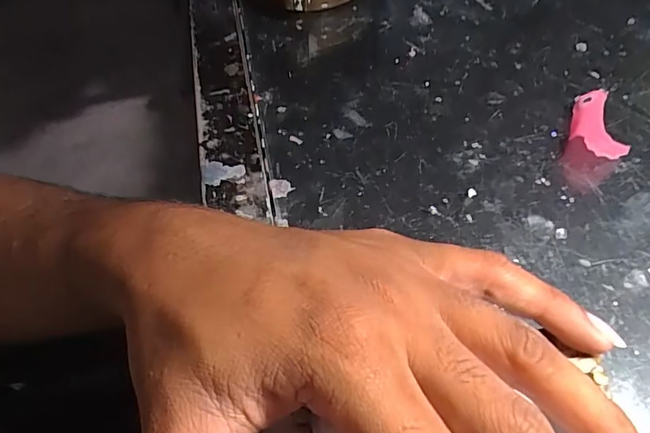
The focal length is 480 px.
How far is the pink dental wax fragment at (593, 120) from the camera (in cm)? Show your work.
Edge pixels: (600, 89), (600, 157)
Real size ≈ 3.6 cm
Size in the image = 157 - 89 = 68 px
Distance = focal length * real size / size in the image = 480 * 3.6 / 68 = 25.4 cm
